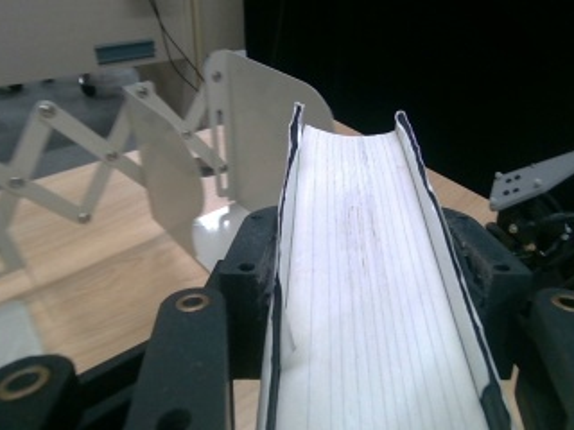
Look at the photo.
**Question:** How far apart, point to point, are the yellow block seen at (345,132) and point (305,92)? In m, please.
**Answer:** I can't answer that: there isn't a yellow block in the photo.

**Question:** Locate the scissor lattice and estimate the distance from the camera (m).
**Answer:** (69,180), 0.471 metres

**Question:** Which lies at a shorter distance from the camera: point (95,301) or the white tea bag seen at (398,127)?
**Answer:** I can't spot any white tea bag.

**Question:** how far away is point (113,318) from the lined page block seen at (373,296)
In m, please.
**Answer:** approximately 0.300 metres

